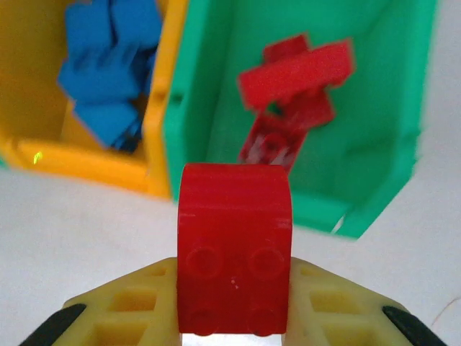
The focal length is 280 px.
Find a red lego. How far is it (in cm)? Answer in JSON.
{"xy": [234, 213], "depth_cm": 7.3}
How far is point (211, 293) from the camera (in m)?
0.073
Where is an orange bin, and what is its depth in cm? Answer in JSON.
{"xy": [37, 40], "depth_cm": 18.8}
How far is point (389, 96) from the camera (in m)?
0.147
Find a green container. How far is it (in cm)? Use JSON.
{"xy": [356, 161], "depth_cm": 17.6}
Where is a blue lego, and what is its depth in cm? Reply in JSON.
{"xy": [88, 27], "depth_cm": 19.5}
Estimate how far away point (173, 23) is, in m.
0.143
